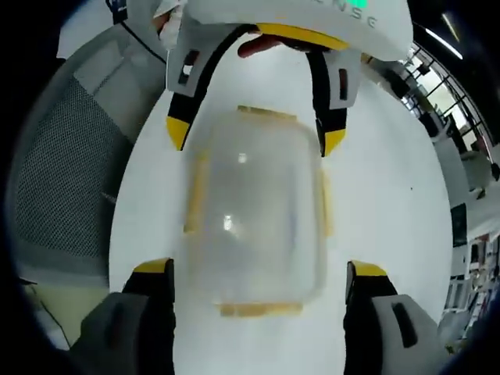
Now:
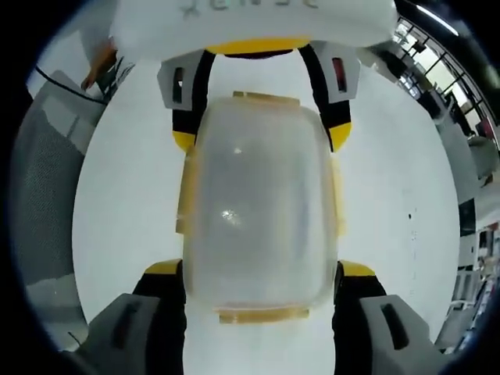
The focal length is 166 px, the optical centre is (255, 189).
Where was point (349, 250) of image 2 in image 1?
[379, 196]
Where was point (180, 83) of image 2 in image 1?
on the gripper
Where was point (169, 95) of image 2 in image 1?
on the gripper
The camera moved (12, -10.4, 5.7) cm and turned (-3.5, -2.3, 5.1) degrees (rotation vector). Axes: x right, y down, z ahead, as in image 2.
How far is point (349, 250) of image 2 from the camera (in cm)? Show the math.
In image 1: (379, 196)
Lens distortion: too large to triangulate
Depth ≈ 18.2 cm
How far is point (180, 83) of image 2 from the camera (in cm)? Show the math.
In image 1: it moves with the camera, so can't triangulate
Depth ≈ 8.1 cm
